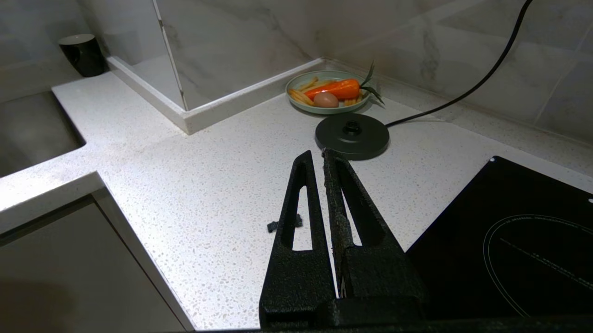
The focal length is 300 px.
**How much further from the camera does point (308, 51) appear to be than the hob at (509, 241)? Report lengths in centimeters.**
36.7 cm.

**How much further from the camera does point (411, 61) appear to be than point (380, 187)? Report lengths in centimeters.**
15.0 cm.

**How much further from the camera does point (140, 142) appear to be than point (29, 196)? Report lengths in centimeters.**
10.8 cm.

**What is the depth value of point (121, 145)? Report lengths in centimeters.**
58.5 cm.

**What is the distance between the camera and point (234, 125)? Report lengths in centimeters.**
63.0 cm.

